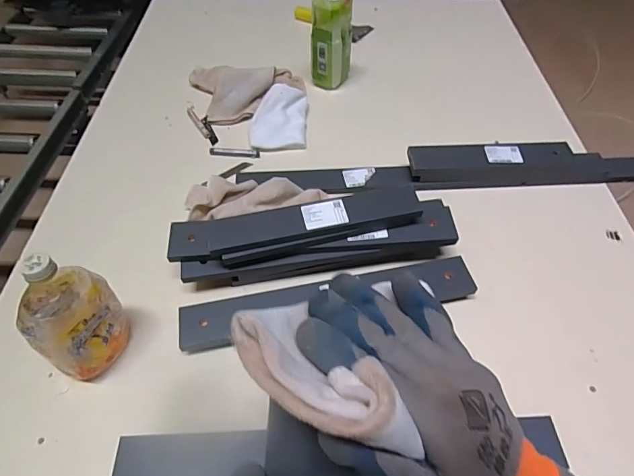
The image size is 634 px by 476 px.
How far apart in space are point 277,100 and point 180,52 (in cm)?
48.1

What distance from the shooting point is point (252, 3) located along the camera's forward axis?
47.92 inches

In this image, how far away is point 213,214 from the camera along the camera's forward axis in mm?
679

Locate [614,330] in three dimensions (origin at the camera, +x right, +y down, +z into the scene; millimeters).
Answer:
(429, 133, 587)

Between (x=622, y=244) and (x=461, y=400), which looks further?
(x=622, y=244)

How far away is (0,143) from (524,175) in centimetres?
230.1

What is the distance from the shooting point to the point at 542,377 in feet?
1.833

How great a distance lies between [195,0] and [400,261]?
0.999 meters

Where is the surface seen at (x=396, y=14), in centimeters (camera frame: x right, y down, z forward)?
(22.6, -63.5, 115.9)

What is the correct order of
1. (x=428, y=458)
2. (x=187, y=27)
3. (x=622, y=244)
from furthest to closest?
1. (x=187, y=27)
2. (x=622, y=244)
3. (x=428, y=458)

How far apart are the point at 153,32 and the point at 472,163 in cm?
90.8

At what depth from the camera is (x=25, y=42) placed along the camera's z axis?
6.878 ft

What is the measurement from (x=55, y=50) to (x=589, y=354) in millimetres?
2660

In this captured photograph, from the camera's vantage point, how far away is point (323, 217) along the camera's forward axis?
57.0 centimetres

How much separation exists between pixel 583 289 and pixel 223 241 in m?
0.550

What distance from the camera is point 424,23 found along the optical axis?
1123 mm

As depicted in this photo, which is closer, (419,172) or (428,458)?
(428,458)

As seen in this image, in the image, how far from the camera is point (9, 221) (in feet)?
4.414

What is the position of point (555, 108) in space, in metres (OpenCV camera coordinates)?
(0.519, -0.281, 0.887)

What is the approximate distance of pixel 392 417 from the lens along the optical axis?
180 millimetres

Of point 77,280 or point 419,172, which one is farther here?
point 419,172

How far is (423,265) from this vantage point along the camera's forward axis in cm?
63.1

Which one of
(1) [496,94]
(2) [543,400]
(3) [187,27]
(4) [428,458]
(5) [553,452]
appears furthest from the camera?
(3) [187,27]
